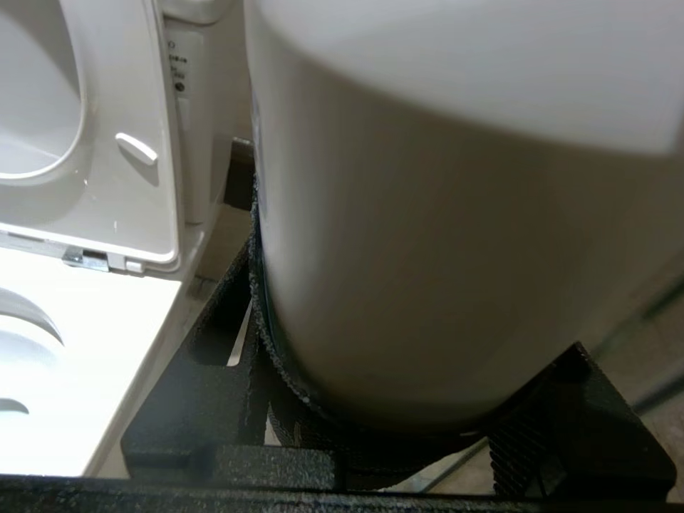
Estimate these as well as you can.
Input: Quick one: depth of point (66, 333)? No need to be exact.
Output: Around 20 inches
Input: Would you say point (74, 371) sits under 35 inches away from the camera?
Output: Yes
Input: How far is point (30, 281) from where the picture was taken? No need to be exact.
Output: Around 21 inches
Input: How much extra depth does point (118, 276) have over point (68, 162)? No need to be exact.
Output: Around 4 inches
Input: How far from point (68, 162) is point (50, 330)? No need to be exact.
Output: Around 9 inches
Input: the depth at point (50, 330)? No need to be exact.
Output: Around 22 inches
